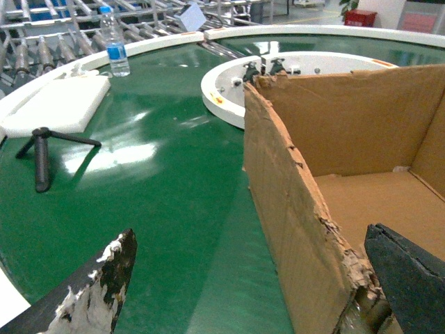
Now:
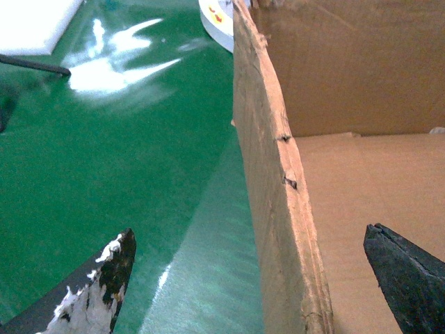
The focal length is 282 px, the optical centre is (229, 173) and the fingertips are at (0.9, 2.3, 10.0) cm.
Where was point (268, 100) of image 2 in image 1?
[278, 132]
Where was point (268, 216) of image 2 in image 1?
[285, 204]
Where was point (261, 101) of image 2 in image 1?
[272, 136]
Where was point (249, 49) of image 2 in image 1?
[259, 110]
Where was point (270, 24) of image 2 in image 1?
[268, 97]
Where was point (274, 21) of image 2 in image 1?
[271, 95]
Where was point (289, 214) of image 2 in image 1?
[302, 179]
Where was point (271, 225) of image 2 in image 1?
[288, 208]
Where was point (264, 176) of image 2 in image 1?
[279, 179]
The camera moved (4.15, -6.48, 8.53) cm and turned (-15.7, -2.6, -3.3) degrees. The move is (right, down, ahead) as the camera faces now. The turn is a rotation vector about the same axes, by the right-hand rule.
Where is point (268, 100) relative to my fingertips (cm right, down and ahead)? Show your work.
In image 1: (278, 132)
Lens distortion: small
Corrected for the turn = (278, 132) rotated by (15.7, 2.6, 3.3) degrees = (301, 50)
Disparity in y = 50 - 100 = -50 px
Pixels from centre = 50 - 173 = -123 px
Depth = (focal length × move down - pixels from centre × move ahead) / disparity = (282 × (-6.48) - (-123) × 8.53) / (-50) = (-1827.36 - (-1049.19)) / (-50) = -778.17 / (-50) = 15.6 cm
Right of the camera = (x - centre x) × depth / focal length = (268 - 229) × 15.6 / 282 = 2.2 cm
Down from the camera = (y - centre y) × depth / focal length = (100 - 173) × 15.6 / 282 = -4.0 cm
From the fingertips = (right, down, depth) - fingertips = (2.2, -4.0, 15.6) - (0.9, 2.3, 10.0) = (1.3, -6.3, 5.6) cm
If I closed now, would that point be between the fingertips? no
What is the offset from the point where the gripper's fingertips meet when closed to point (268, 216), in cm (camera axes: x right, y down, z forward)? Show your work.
In image 1: (285, 204)
Lens distortion: small
Corrected for the turn = (285, 204) rotated by (15.7, 2.6, 3.3) degrees = (299, 130)
Disparity in y = 130 - 216 = -86 px
Pixels from centre = 130 - 173 = -43 px
Depth = (focal length × move down - pixels from centre × move ahead) / disparity = (282 × (-6.48) - (-43) × 8.53) / (-86) = (-1827.36 - (-366.79)) / (-86) = -1460.57 / (-86) = 17.0 cm
Right of the camera = (x - centre x) × depth / focal length = (268 - 229) × 17.0 / 282 = 2.4 cm
Down from the camera = (y - centre y) × depth / focal length = (216 - 173) × 17.0 / 282 = 2.6 cm
From the fingertips = (right, down, depth) - fingertips = (2.4, 2.6, 17.0) - (0.9, 2.3, 10.0) = (1.5, 0.3, 7.0) cm
If I closed now, would that point be between the fingertips? no
